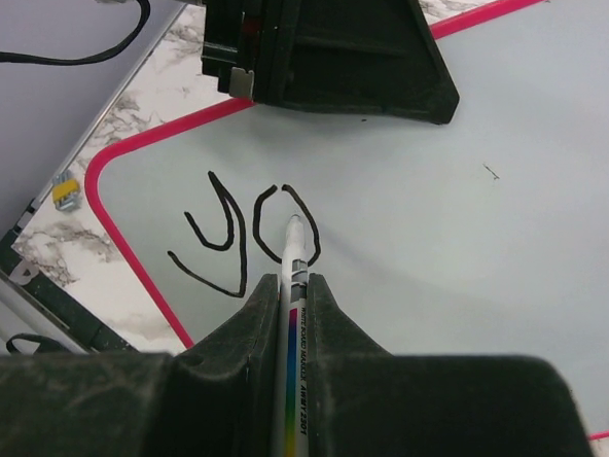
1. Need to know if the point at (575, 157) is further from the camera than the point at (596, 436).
Nope.
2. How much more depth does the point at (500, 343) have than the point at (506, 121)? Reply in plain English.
The point at (500, 343) sits 65mm further back.
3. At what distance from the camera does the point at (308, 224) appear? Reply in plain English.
The camera is 197mm from the point at (308, 224).
